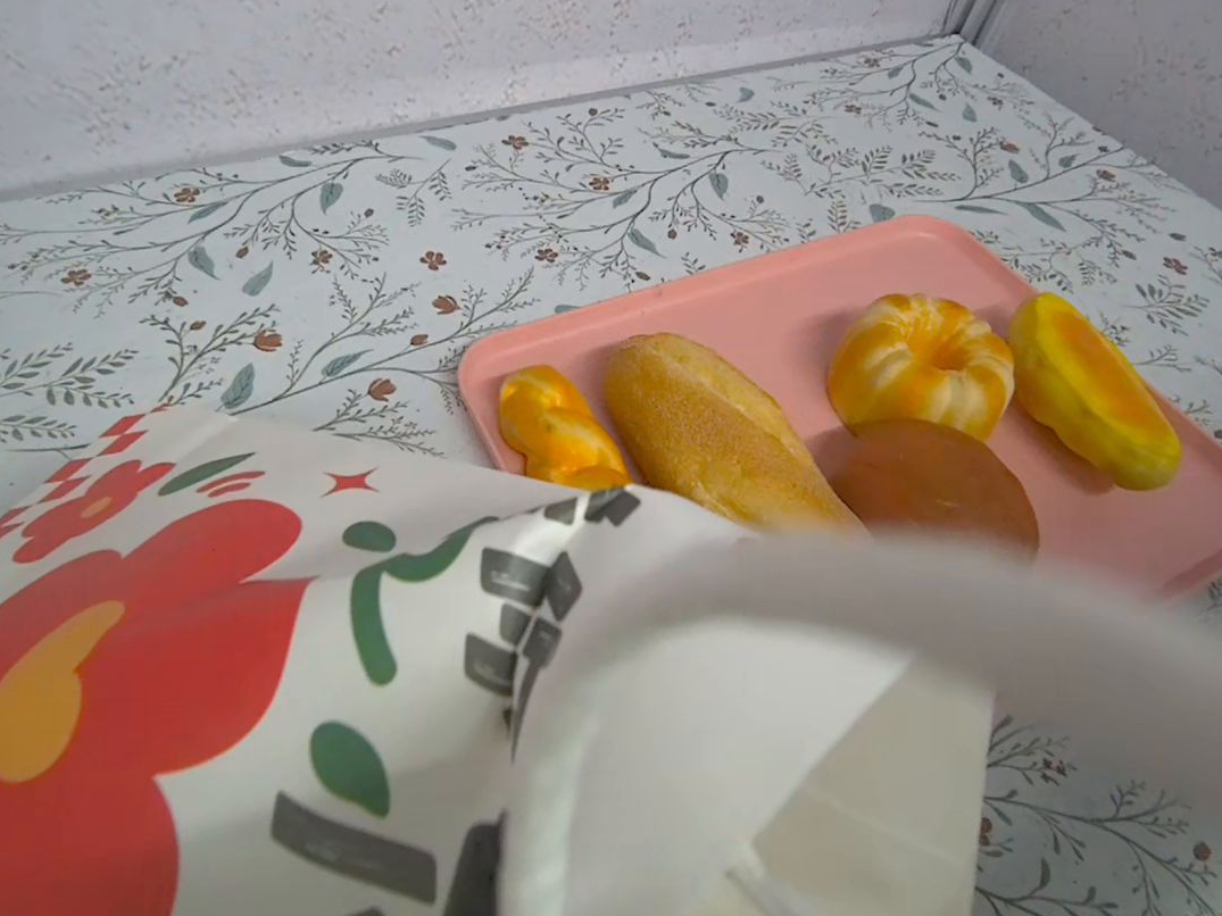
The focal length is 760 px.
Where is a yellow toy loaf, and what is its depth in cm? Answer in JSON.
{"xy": [1085, 393], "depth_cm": 40.0}
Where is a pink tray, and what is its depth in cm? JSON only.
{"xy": [774, 308], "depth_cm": 48.3}
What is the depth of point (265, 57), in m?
0.55
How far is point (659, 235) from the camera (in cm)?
52.6
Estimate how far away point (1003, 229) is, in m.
0.56
